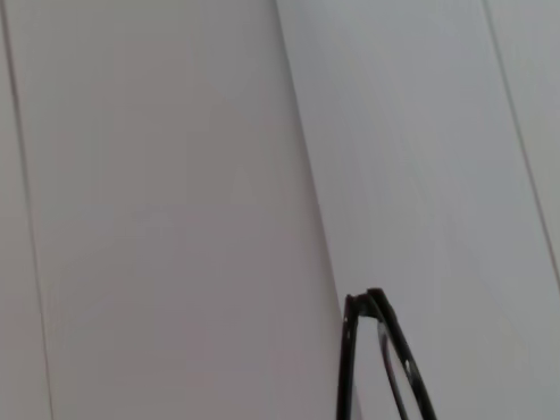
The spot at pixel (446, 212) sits 23.1 in from the camera.
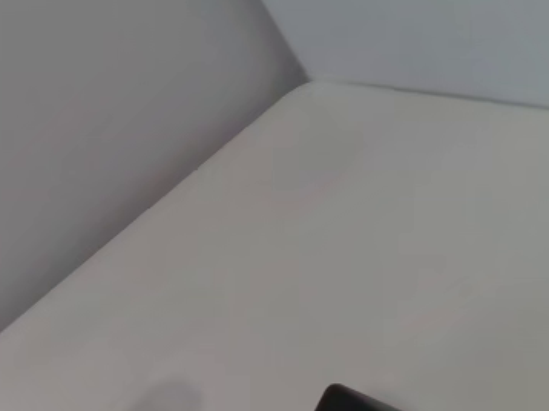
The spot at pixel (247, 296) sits 24.2 in from the camera.
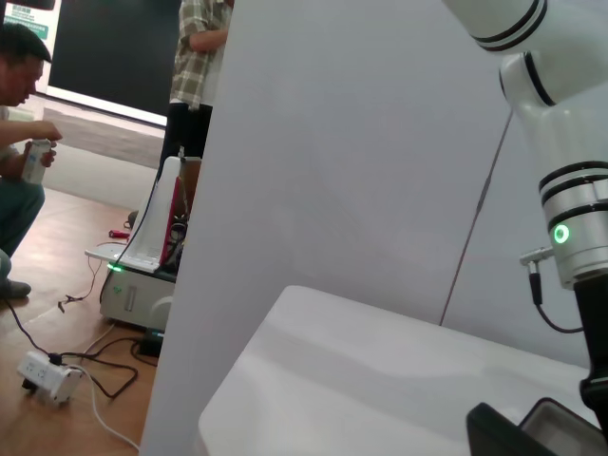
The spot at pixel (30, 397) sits 56.3 in from the camera.
